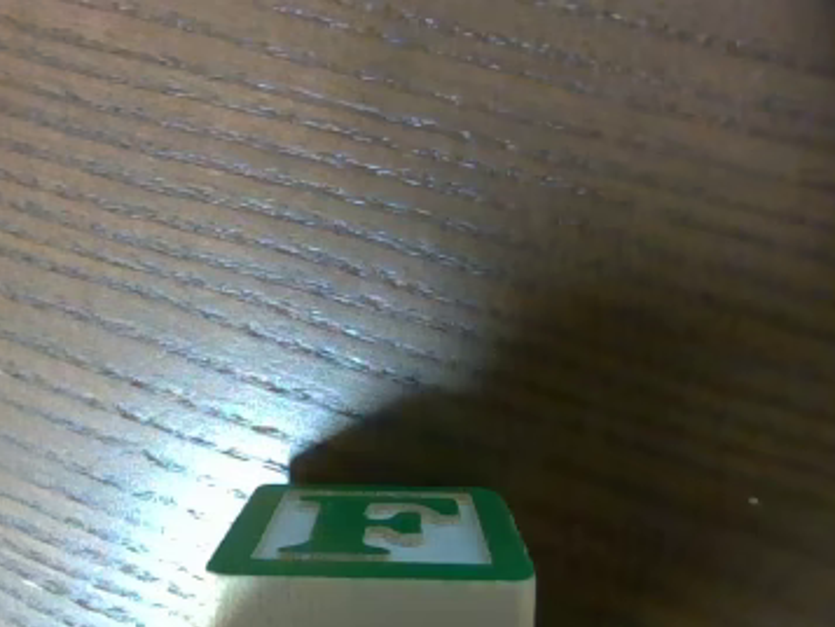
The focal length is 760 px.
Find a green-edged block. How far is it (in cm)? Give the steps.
Location: (314, 529)
Opposite edges: (230, 529), (518, 534)
Size in pixels = sqrt((518 - 230)^2 + (534 - 529)^2) = 288 px
Actual size ≈ 3.1 cm
Depth = focal length * actual size / size in pixels = 760 * 3.1 / 288 = 8.2 cm
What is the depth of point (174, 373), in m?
0.101
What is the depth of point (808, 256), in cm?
8.2
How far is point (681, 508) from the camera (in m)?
0.090
